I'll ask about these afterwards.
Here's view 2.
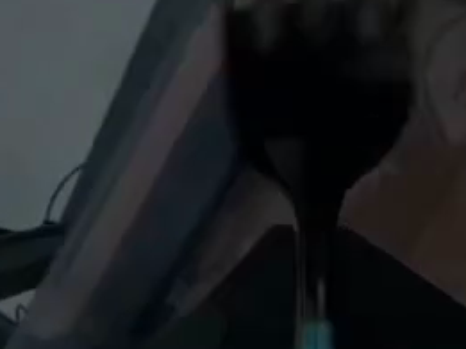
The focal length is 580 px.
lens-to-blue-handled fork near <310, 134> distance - 92 millimeters
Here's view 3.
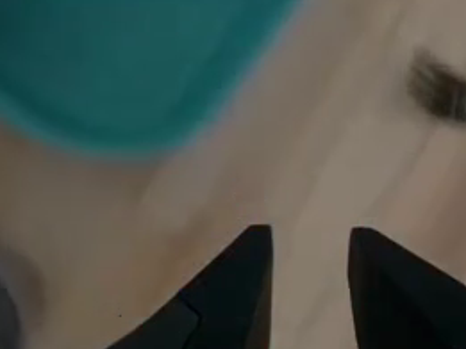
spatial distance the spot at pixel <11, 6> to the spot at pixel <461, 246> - 218 millimeters
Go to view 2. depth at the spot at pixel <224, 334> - 66 millimeters
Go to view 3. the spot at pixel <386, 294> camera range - 82 millimeters
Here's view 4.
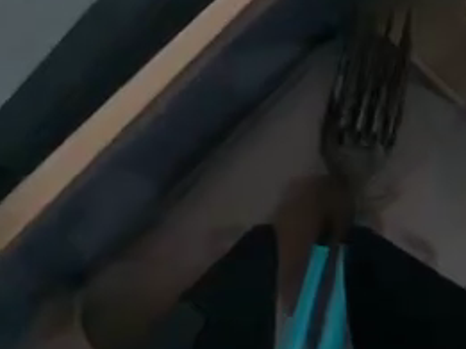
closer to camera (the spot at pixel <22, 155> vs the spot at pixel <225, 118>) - the spot at pixel <225, 118>
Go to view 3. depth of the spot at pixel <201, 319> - 69 millimeters
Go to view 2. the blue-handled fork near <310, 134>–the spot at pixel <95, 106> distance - 1153 millimeters
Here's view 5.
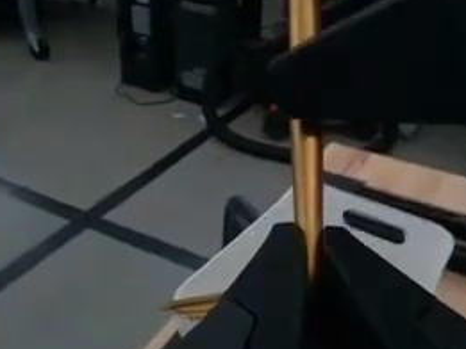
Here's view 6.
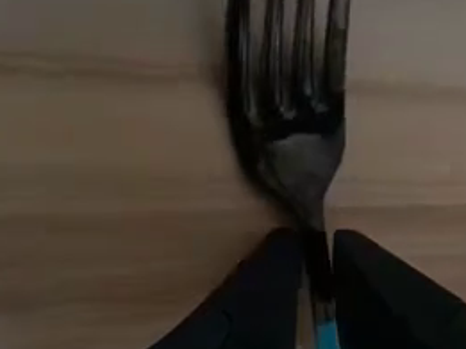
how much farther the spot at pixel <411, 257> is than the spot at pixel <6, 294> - 20 millimeters
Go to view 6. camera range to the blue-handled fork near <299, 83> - 94 millimeters
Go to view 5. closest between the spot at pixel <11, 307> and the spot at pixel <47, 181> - the spot at pixel <11, 307>
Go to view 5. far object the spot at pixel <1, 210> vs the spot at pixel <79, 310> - the spot at pixel <1, 210>
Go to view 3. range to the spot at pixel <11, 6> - 234 millimeters
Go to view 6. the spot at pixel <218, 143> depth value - 97 millimeters
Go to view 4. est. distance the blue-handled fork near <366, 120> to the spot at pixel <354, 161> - 17 millimeters
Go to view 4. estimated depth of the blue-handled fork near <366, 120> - 223 millimeters
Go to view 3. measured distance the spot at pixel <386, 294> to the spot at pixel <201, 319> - 29 millimeters
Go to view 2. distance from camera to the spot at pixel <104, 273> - 186 millimeters
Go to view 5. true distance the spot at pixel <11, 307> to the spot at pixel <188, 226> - 622 millimeters
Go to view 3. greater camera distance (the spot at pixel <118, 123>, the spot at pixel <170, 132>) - the spot at pixel <118, 123>
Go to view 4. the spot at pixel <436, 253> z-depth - 222 millimeters
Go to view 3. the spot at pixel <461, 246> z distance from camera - 257 millimeters
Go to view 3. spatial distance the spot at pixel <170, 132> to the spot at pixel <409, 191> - 129 millimeters
